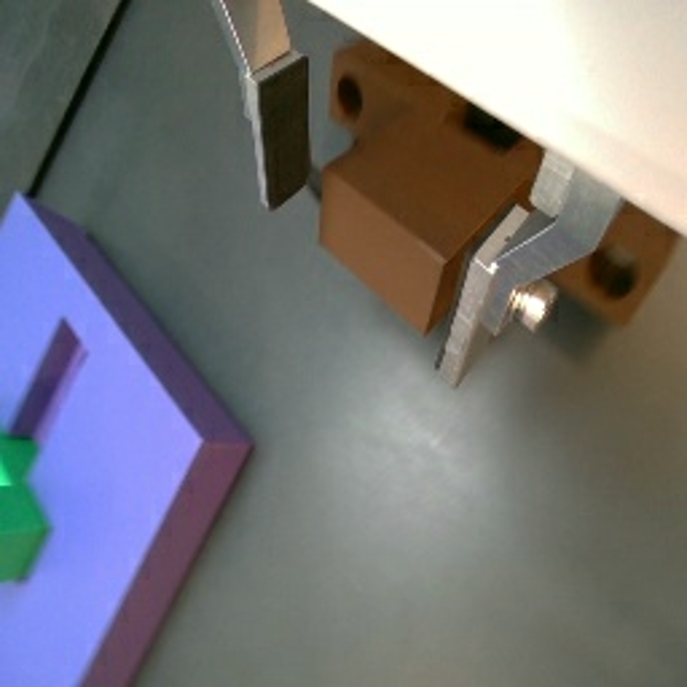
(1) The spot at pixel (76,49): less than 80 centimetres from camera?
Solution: yep
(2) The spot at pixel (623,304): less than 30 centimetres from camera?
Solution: yep
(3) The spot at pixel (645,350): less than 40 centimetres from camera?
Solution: yep
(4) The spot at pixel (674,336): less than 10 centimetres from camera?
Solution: nope
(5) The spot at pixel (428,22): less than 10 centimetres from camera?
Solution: yep
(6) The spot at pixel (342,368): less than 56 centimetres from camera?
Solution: yep
